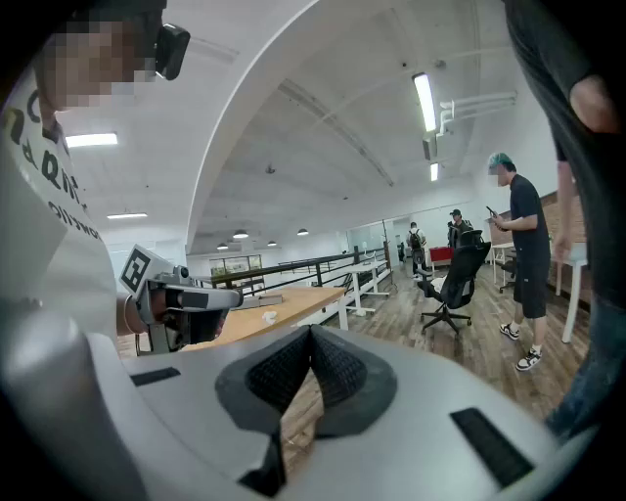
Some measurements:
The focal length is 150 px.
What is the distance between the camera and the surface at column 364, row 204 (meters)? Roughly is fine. 6.0 metres
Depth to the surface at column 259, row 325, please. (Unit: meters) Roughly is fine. 0.7 metres
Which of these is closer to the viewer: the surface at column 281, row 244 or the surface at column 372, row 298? The surface at column 372, row 298
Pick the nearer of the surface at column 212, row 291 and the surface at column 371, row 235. The surface at column 212, row 291
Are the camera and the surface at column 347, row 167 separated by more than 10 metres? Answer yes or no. No
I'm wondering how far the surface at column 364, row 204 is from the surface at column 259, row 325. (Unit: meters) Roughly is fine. 6.3 metres
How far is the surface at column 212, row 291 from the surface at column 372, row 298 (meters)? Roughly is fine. 3.3 metres
